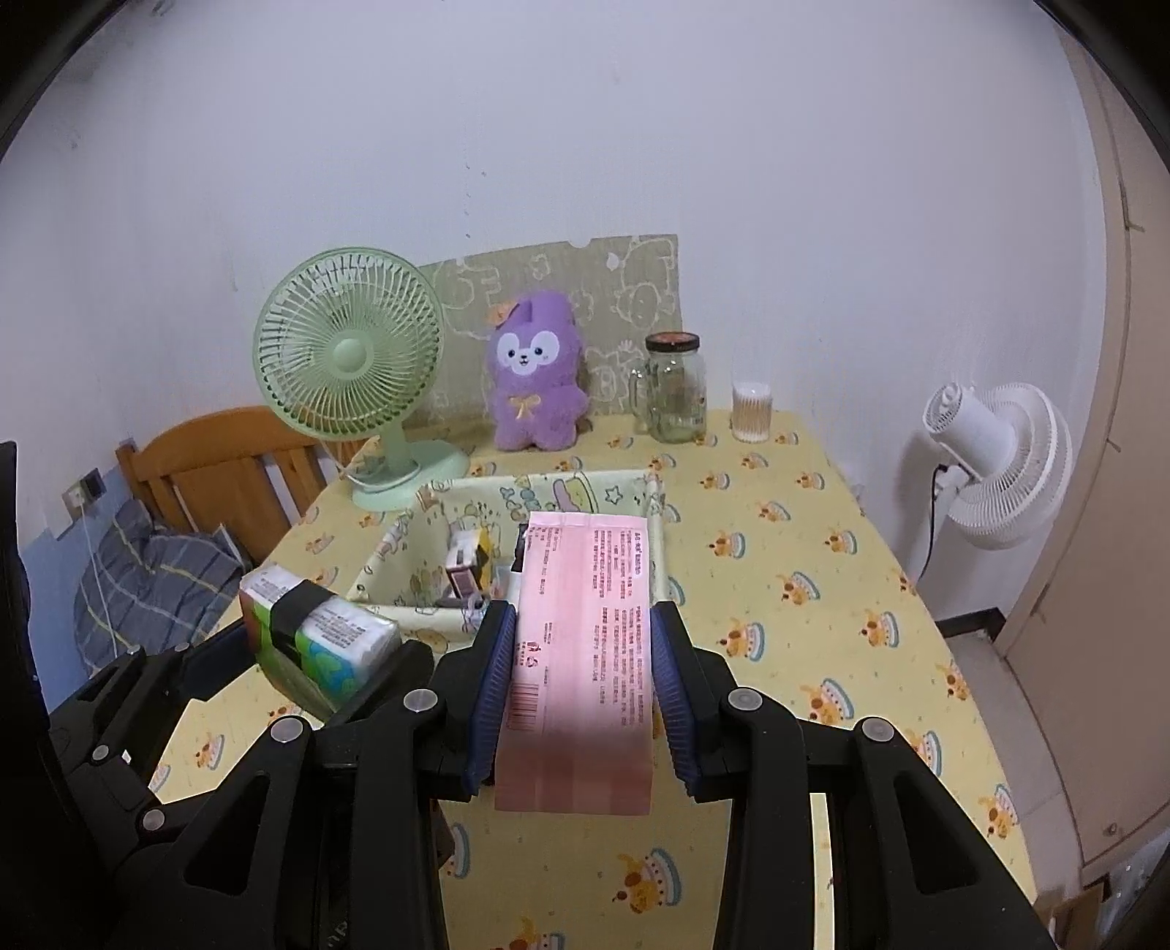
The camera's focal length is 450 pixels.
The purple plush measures 123 millimetres across.
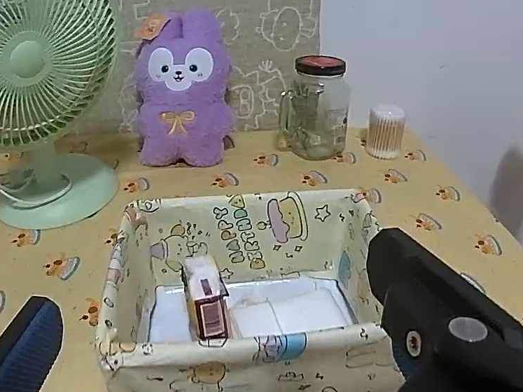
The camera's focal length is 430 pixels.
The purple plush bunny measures 122 millimetres across.
